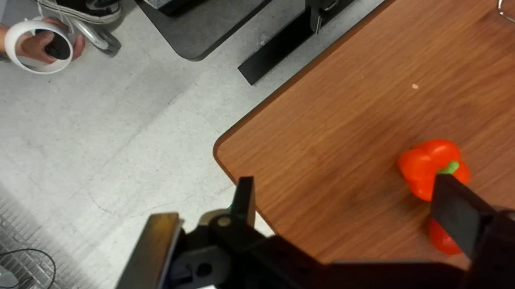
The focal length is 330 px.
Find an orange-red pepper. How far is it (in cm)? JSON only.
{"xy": [432, 158], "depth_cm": 24.7}
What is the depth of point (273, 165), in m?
0.32
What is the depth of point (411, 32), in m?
0.29
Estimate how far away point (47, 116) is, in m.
1.05
